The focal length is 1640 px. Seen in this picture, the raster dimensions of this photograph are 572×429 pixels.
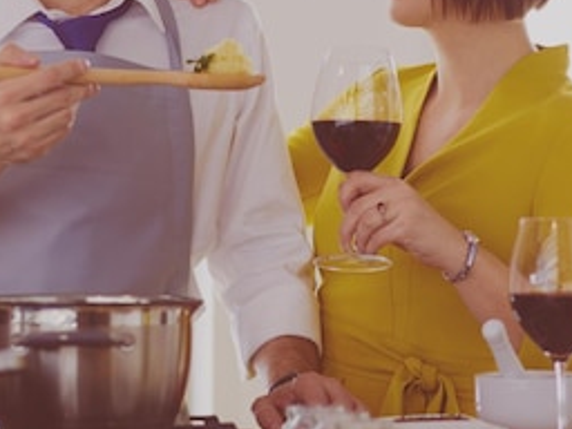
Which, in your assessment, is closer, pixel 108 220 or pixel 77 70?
pixel 77 70

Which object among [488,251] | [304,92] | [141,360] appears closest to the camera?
[141,360]

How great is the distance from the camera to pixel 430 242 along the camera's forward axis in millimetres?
2099

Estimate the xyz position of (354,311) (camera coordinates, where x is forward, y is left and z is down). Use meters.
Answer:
(2.37, -0.10, 0.14)

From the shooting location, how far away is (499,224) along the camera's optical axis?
2336mm

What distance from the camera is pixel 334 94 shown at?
77.0 inches

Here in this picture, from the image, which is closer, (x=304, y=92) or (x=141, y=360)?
(x=141, y=360)

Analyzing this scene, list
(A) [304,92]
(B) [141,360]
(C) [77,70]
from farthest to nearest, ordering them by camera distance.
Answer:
(A) [304,92], (C) [77,70], (B) [141,360]

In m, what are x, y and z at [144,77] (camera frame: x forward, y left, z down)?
(1.81, 0.16, -0.15)

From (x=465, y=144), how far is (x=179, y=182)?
43 centimetres

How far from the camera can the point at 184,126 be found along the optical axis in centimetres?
245

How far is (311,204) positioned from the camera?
9.05ft

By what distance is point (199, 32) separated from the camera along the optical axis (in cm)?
262

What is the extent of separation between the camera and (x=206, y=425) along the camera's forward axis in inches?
62.2

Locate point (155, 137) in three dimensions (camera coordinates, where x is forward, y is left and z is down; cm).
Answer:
(242, 19, -11)

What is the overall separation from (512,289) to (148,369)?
368 mm

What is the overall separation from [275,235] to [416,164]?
0.24 meters

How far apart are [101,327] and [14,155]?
1.67ft

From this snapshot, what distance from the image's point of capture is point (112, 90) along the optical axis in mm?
2384

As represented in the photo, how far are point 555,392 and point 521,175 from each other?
2.43ft

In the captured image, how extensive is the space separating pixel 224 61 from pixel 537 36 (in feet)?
6.91

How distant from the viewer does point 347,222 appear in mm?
2054

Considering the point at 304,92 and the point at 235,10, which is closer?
the point at 235,10
